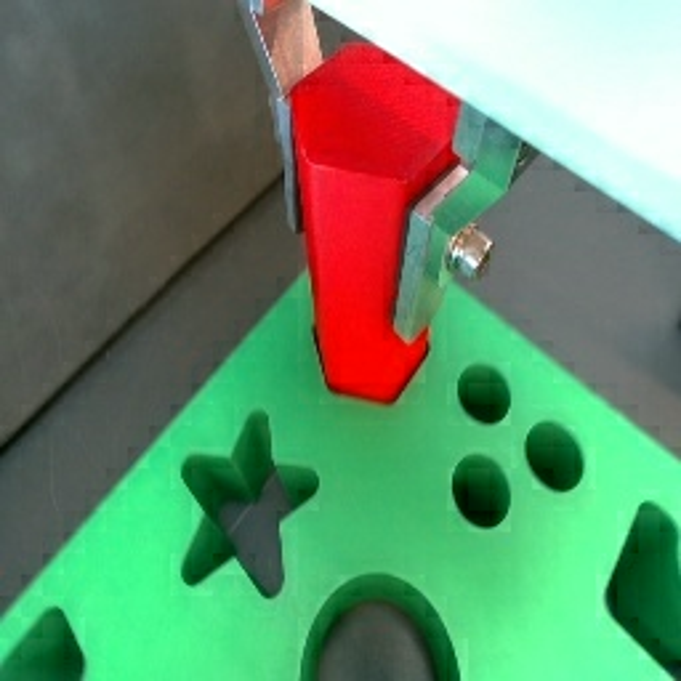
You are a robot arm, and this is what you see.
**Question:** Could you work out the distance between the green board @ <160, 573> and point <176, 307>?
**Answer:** 14.6 centimeters

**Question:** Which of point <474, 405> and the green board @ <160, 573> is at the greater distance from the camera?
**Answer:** Point <474, 405>

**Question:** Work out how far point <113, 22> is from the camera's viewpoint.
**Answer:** 24.7 centimeters

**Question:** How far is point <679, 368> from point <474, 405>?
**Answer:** 12.6 centimeters

